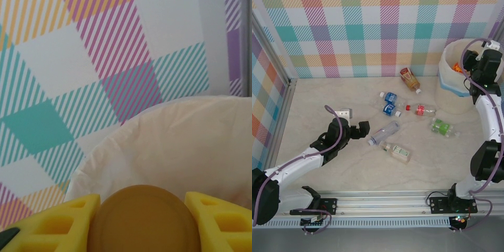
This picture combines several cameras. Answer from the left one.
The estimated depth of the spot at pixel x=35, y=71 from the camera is 31.2 centimetres.
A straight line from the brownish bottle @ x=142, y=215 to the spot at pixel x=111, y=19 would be 28.0 centimetres long.
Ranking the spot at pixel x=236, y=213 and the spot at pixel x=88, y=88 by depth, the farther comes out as the spot at pixel x=88, y=88.
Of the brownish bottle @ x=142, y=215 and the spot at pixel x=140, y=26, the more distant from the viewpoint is the spot at pixel x=140, y=26.
